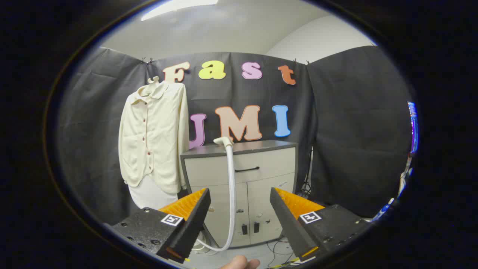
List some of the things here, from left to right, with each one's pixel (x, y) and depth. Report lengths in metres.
- colorful letter cutout: [172, 73]; 0.779 m
- colorful letter cutout: [198, 119]; 0.861 m
- colorful letter cutout: [214, 69]; 0.860 m
- colorful letter cutout: [229, 120]; 0.902 m
- colorful letter cutout: [251, 70]; 0.920 m
- white cabinet: [260, 166]; 0.511 m
- colorful letter cutout: [282, 130]; 1.009 m
- colorful letter cutout: [286, 72]; 0.986 m

